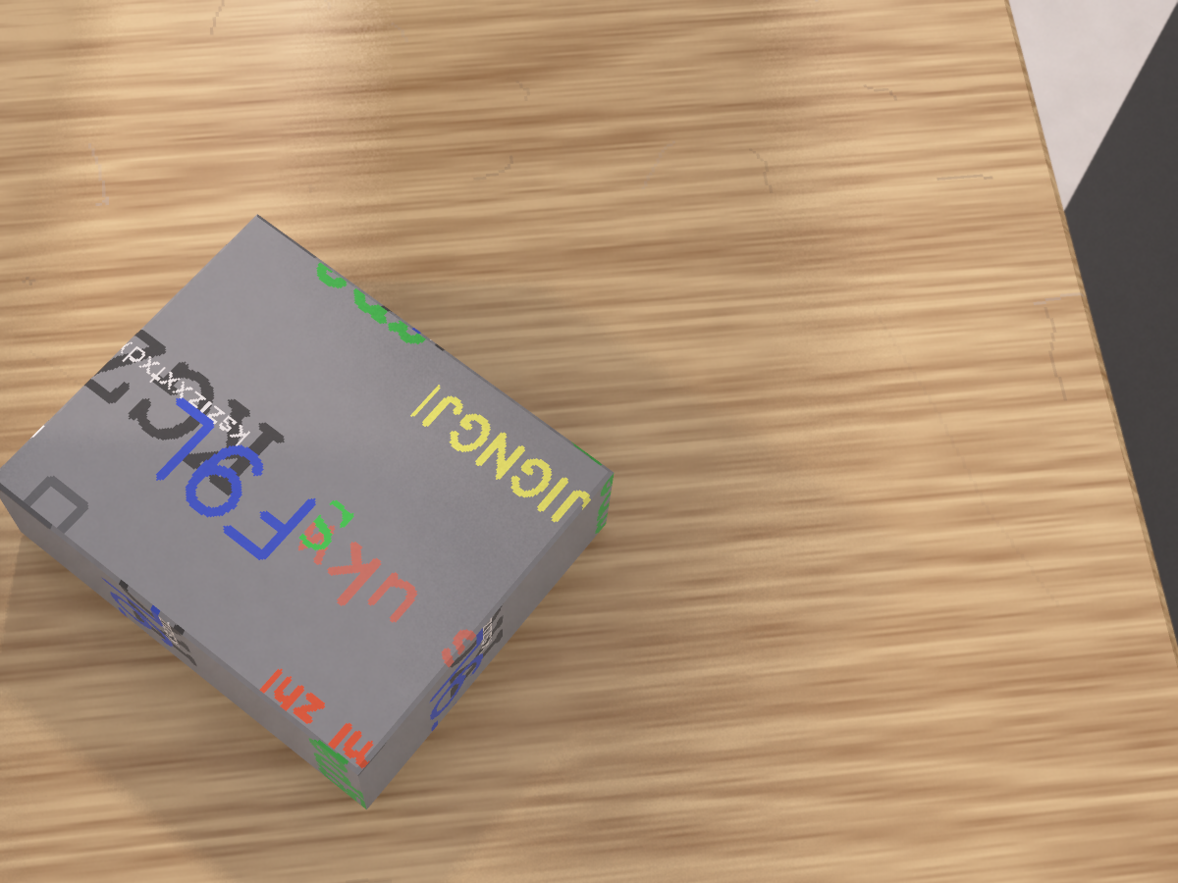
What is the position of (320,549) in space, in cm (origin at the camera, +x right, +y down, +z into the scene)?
(-4.8, 2.0, 33.3)

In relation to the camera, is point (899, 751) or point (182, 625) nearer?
point (182, 625)

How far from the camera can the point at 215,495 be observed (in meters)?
0.34

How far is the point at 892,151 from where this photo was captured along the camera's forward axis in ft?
1.33

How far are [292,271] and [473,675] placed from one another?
8.5 centimetres

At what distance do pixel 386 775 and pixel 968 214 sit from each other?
0.17 m

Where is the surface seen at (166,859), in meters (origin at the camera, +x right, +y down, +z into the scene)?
(-0.077, 0.076, 0.335)

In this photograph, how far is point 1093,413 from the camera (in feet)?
1.25

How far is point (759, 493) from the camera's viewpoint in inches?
14.62

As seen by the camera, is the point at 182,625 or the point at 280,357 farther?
the point at 280,357

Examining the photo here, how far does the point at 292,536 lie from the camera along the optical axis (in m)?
0.33

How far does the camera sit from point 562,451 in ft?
1.12

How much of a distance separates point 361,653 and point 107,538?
5.1 cm

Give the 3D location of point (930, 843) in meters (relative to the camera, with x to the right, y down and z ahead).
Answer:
(0.063, 0.075, 0.344)

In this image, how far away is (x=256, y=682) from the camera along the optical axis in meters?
0.32

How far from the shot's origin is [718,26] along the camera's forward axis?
0.42m

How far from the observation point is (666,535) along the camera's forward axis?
1.202 ft

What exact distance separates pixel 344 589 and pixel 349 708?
22 mm

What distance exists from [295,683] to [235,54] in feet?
0.51
